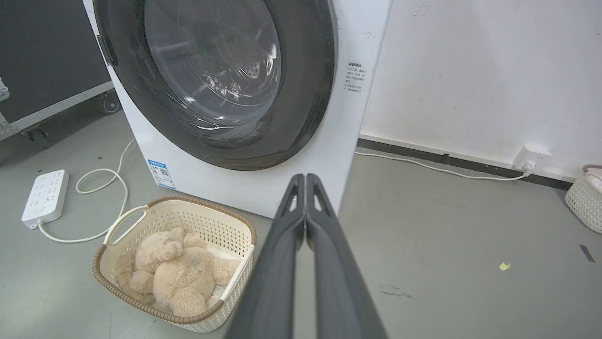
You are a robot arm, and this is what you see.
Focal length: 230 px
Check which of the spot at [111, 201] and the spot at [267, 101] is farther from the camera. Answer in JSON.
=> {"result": "spot at [111, 201]"}
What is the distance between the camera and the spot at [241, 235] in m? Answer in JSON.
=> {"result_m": 0.560}
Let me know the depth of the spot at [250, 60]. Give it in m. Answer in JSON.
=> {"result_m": 0.465}
